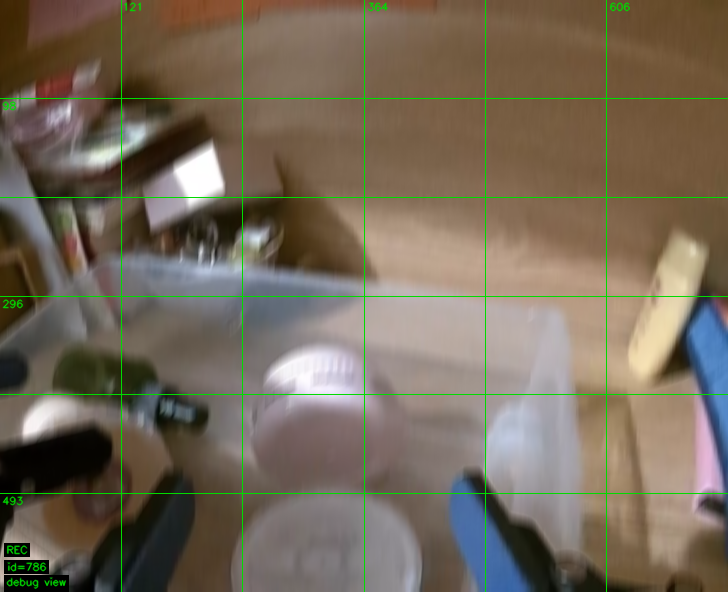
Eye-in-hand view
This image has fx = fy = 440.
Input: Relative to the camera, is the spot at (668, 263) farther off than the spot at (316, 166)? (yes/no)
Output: no
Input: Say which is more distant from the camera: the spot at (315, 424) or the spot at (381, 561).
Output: the spot at (315, 424)
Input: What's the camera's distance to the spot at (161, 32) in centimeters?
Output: 27.5cm
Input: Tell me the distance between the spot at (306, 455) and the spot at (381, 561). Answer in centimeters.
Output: 5.1cm
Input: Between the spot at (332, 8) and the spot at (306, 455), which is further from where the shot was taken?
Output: the spot at (332, 8)
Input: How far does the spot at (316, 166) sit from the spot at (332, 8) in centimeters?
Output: 11.7cm
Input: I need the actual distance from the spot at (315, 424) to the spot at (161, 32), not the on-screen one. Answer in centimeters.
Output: 31.8cm
